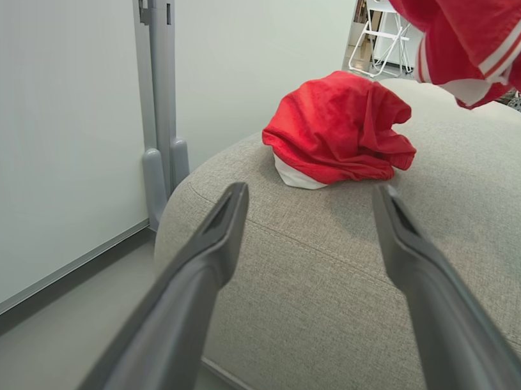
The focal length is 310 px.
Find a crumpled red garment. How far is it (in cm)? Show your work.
Position in the image: (339, 129)
Endpoints: (262, 138), (408, 119)
Span in the image = √((408 − 262)² + (138 − 119)²) = 147 px
True span ≈ 16.3 cm
Depth = focal length × true span ÷ span in the image = 310 × 16.3 ÷ 147 = 34.4 cm
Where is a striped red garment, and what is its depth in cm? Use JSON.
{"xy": [486, 13], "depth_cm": 20.6}
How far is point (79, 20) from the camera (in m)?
0.41
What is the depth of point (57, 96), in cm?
42.1
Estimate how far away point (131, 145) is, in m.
0.56
